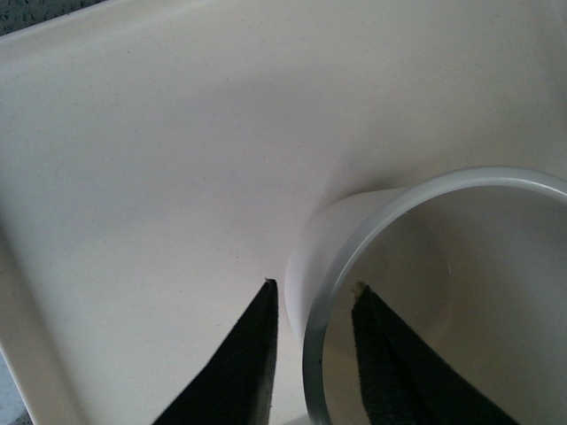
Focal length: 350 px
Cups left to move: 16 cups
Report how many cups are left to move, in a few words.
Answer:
16 cups
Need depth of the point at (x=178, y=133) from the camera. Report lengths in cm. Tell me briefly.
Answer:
17 centimetres.
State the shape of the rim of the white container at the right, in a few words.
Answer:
Round
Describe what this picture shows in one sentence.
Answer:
A dark two-fingered gripper is positioned with its fingers on either side of the rim of a white cup, which is in a white tray.
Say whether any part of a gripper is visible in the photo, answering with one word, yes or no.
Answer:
Yes
